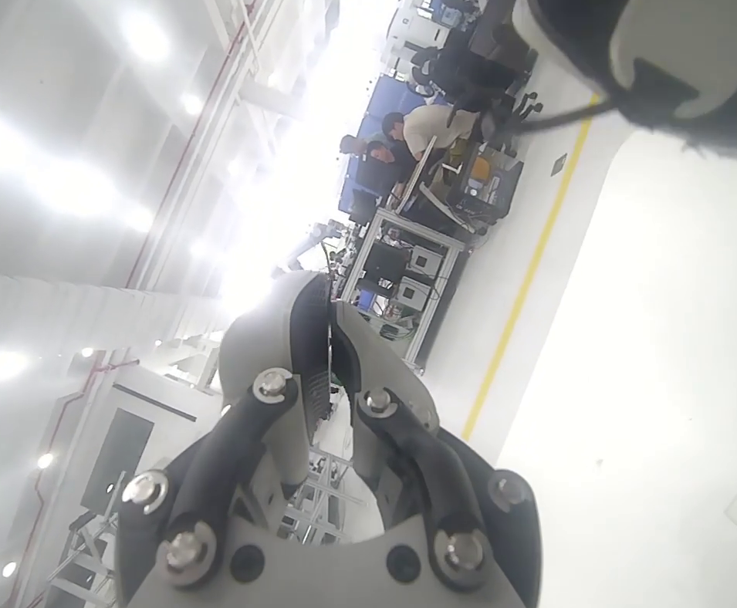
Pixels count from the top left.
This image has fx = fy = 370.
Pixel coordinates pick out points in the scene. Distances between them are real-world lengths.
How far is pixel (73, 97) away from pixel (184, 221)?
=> 114.1 inches
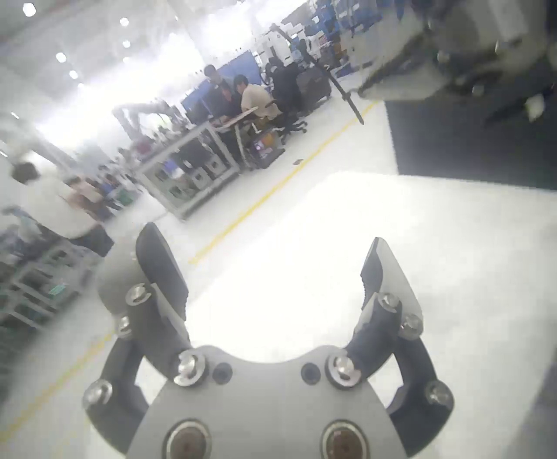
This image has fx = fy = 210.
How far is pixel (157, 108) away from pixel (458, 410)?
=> 131.6 inches
